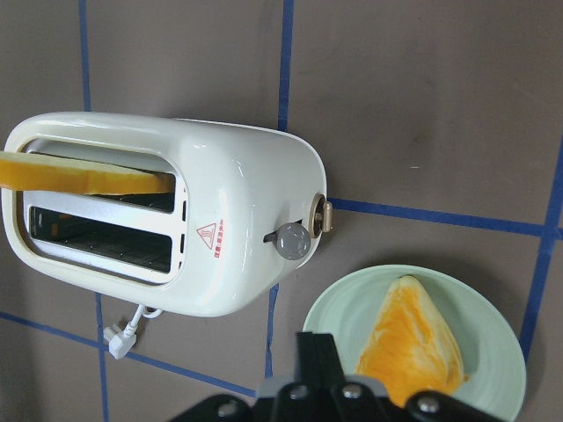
The spot at pixel 526,18 lies at roughly 312 millimetres from the camera.
From the camera's viewpoint, the closer of the spot at pixel 98,240 and the spot at pixel 296,81 is the spot at pixel 98,240.
The camera's distance to the spot at pixel 527,200 comes out to 338 millimetres.
The spot at pixel 482,62 sits 329 millimetres from the camera.
The estimated depth of the spot at pixel 322,294 from the camera is 391 millimetres.
From the viewpoint of this photo, the spot at pixel 473,396 is 380 millimetres away.
